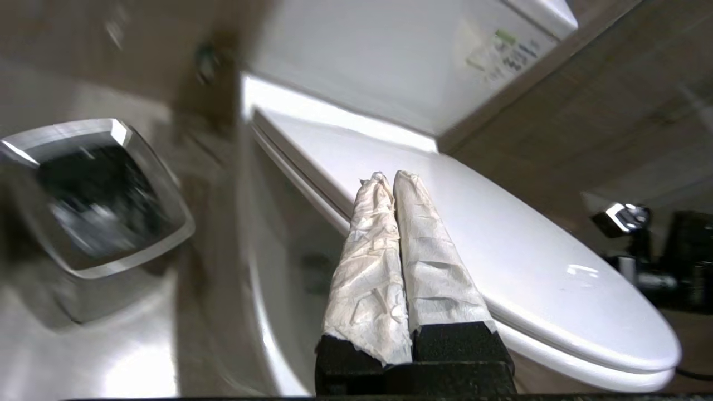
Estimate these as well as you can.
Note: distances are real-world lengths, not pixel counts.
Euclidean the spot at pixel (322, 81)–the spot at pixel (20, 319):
64.8 centimetres
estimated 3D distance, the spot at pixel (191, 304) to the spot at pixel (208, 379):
15.4 centimetres
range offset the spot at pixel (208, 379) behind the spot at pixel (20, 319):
11.3 centimetres
